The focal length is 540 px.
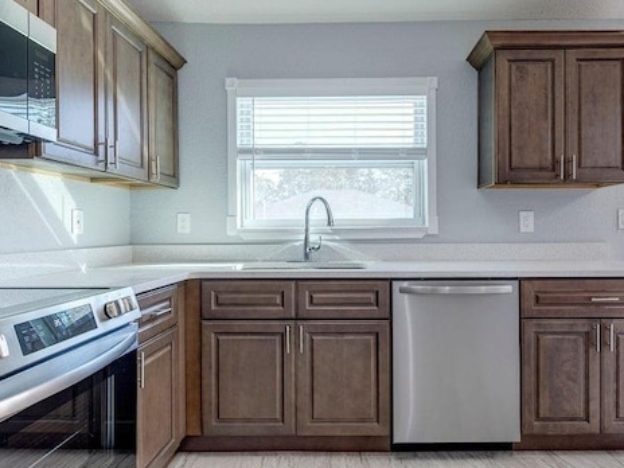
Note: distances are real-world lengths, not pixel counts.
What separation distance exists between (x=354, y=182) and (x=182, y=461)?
1724mm

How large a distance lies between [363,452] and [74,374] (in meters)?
1.57

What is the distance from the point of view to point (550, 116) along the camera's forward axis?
8.87 feet

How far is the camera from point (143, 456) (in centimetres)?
211

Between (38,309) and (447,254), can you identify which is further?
(447,254)

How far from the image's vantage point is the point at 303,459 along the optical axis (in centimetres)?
251

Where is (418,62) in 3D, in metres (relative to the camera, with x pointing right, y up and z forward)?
(0.62, 1.00, 3.14)

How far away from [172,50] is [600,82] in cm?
225

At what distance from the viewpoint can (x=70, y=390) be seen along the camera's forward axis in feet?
4.84

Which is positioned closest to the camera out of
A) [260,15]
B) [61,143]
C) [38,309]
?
[38,309]

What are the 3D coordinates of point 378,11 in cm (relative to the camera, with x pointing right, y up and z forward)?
(37, 124, 302)

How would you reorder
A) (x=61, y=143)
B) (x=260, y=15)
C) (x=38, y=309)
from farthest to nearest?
1. (x=260, y=15)
2. (x=61, y=143)
3. (x=38, y=309)

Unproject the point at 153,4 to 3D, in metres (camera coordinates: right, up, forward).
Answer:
(-0.85, 1.25, 3.01)

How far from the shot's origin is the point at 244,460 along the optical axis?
2.52 m

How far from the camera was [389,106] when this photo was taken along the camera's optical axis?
10.4 ft

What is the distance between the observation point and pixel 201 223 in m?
3.22

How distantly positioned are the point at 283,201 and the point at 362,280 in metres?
0.91

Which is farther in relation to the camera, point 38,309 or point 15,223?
point 15,223

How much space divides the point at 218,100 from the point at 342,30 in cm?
83

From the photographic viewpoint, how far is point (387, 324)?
2488 mm

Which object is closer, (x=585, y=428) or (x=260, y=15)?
(x=585, y=428)

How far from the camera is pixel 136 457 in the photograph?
1897mm

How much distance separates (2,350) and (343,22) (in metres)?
2.60
